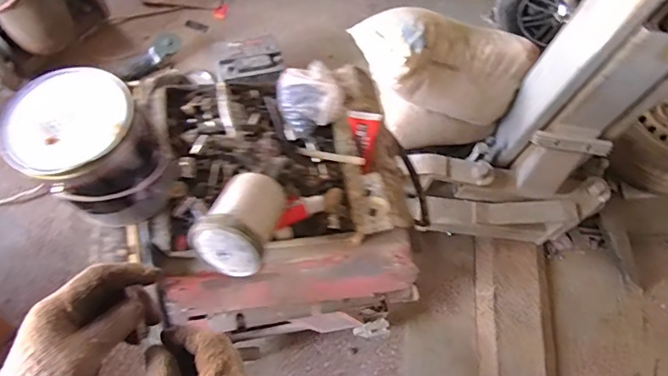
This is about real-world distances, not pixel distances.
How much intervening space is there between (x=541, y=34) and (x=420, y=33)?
93.8cm

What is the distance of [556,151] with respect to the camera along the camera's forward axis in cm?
148.1

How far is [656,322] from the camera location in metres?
1.70

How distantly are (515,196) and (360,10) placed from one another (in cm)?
118.1

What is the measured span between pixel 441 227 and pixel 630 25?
795mm

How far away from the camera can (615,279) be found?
1752 mm

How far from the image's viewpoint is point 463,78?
4.706 feet

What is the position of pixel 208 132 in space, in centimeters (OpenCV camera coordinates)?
(-21.1, -9.3, 80.9)

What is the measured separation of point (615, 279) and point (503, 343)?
533 mm

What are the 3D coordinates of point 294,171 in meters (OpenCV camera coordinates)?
(-0.062, -0.026, 0.762)

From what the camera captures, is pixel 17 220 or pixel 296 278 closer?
pixel 296 278

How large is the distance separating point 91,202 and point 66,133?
9.3cm

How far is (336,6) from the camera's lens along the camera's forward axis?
227.0 cm

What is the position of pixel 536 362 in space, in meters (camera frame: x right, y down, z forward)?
(0.658, 0.570, 1.545)

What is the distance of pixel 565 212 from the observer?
5.219ft

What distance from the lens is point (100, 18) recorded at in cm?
194.9

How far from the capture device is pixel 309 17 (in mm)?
2269

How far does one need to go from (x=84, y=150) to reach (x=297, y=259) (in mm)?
340

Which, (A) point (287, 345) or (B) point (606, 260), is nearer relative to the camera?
(A) point (287, 345)

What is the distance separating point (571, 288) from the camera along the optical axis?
170.5cm

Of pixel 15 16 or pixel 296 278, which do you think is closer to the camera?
pixel 296 278

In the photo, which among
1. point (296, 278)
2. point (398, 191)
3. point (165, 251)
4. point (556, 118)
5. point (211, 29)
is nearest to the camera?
point (165, 251)

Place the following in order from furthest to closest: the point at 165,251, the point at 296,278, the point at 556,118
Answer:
the point at 556,118 > the point at 296,278 > the point at 165,251
